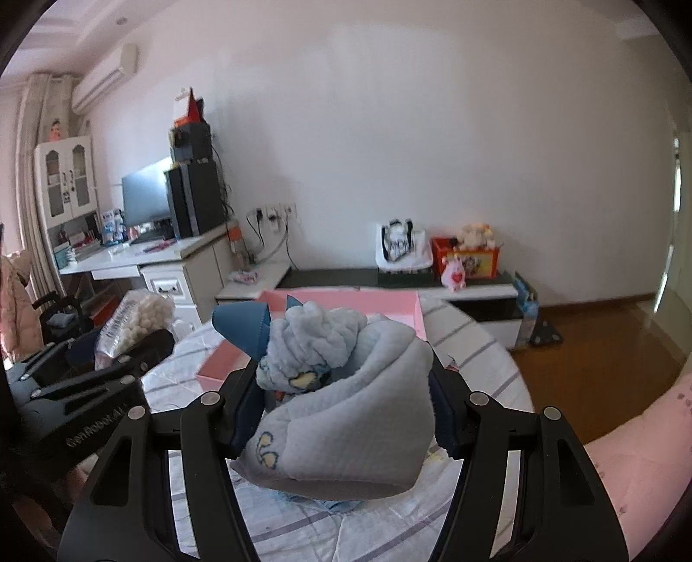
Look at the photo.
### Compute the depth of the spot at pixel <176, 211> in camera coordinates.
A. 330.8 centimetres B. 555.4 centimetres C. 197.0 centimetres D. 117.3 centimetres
D

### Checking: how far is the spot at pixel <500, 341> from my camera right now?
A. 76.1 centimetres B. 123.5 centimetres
B

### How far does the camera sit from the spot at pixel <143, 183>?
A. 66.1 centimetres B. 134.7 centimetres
B

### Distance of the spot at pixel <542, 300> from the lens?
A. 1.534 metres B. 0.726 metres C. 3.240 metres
A

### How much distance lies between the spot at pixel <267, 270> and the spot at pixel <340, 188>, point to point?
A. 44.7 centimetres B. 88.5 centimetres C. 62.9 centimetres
C

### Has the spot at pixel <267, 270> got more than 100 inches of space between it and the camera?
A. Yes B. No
B

